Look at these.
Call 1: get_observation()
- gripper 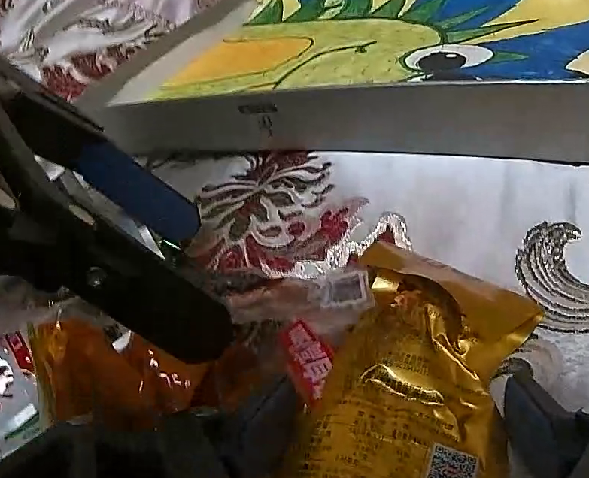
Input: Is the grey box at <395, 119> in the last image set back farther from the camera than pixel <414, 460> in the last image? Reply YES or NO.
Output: YES.
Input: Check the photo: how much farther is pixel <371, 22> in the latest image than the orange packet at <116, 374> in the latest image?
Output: 24.2 cm.
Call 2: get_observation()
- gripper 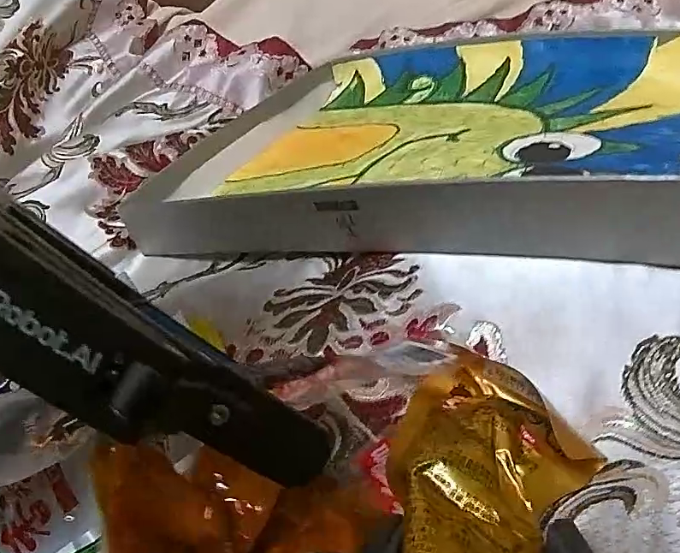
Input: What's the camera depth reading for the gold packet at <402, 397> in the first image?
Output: 14.7 cm.
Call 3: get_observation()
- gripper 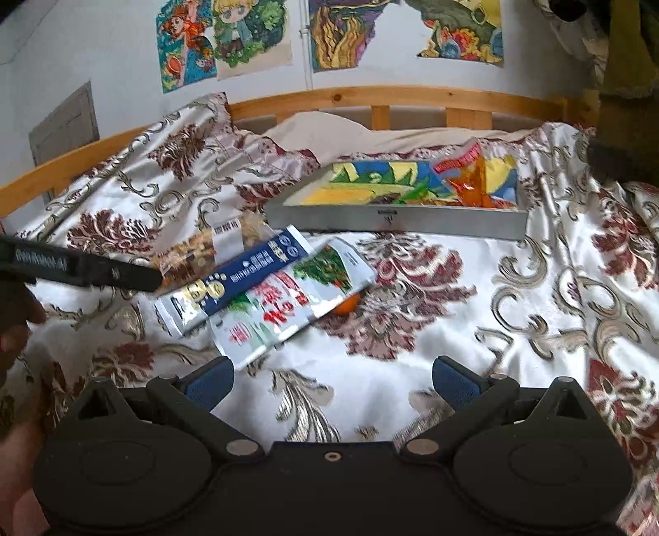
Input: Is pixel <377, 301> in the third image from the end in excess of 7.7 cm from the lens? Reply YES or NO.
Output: YES.
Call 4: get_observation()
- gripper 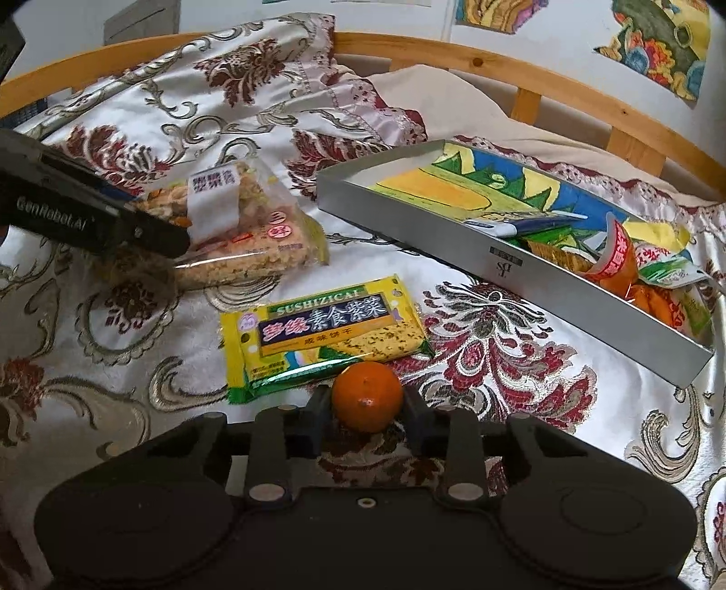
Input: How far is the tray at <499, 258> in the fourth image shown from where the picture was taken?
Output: 21.2 cm.
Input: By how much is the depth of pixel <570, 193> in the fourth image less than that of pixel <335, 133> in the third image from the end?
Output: 11.1 cm.
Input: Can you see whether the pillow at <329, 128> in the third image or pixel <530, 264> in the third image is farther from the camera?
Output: The pillow at <329, 128> in the third image.
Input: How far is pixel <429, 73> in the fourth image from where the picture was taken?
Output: 49.8 cm.
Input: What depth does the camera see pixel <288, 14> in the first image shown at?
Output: 48.2 cm.
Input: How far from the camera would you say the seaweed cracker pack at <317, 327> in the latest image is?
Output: 17.7 cm.
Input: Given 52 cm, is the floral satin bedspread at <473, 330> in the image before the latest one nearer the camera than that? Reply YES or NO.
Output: YES.
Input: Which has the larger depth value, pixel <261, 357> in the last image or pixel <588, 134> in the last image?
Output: Pixel <588, 134> in the last image.
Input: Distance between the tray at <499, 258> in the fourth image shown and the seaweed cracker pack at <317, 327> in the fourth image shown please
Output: 12.6 cm.
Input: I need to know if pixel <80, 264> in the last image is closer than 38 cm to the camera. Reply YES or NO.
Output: YES.
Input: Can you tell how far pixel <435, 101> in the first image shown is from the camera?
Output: 21.5 cm.
